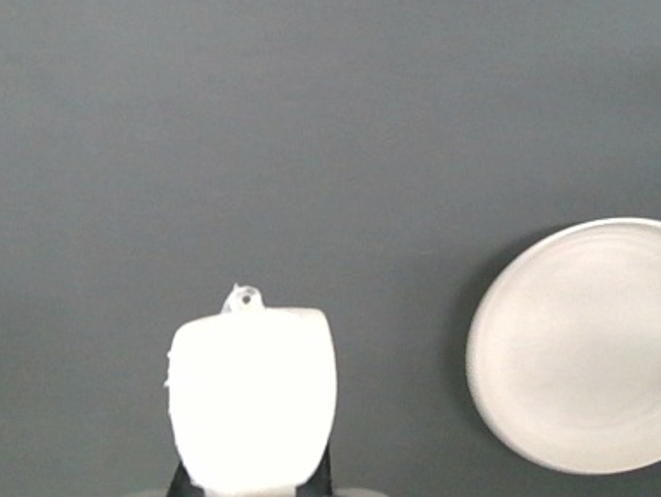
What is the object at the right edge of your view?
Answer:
A shallow round white dish
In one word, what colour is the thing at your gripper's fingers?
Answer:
White
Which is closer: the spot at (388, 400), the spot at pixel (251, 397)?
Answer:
The spot at pixel (251, 397)
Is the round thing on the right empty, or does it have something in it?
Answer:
It's empty
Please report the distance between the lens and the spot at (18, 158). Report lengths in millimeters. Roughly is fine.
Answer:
Approximately 478 millimeters
